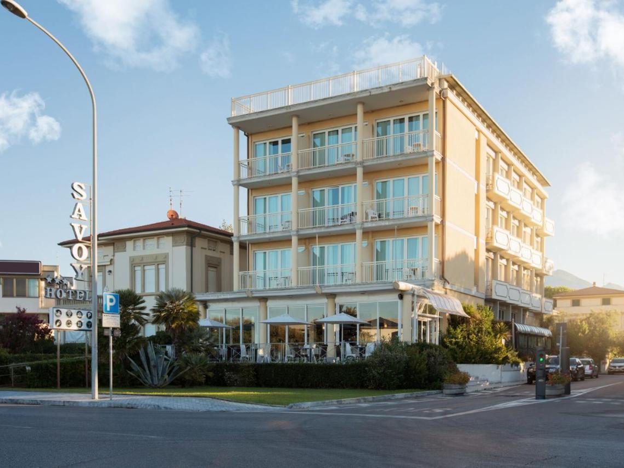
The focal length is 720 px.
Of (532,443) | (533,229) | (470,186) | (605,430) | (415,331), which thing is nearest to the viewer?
(532,443)

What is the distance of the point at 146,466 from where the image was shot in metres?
9.16

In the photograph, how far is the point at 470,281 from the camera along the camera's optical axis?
38.4m

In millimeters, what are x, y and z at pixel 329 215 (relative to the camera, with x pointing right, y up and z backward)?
(919, 947, -37458)

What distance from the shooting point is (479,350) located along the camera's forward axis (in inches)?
1337

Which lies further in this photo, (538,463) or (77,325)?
(77,325)

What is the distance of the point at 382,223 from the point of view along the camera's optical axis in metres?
34.9

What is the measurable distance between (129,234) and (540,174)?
3080 centimetres

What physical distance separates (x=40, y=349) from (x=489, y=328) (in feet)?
89.5

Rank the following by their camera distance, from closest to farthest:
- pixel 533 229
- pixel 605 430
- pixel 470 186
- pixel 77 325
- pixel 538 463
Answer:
1. pixel 538 463
2. pixel 605 430
3. pixel 77 325
4. pixel 470 186
5. pixel 533 229

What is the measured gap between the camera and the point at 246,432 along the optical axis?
12.9 metres

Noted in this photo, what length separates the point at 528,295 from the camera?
4741 cm

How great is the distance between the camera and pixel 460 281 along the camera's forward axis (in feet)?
121

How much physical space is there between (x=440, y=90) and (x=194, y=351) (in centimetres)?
1718

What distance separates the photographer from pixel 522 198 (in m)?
46.7

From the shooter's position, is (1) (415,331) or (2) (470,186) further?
(2) (470,186)

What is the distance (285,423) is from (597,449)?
20.4 feet

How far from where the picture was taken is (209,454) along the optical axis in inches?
398

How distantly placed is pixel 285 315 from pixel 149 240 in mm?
13696

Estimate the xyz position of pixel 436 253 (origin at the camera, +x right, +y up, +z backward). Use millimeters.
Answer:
(5985, -926, -34496)

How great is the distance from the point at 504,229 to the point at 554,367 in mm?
9714

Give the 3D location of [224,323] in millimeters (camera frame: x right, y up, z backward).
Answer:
(-4529, -4644, -37084)

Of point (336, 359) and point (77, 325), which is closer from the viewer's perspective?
point (77, 325)
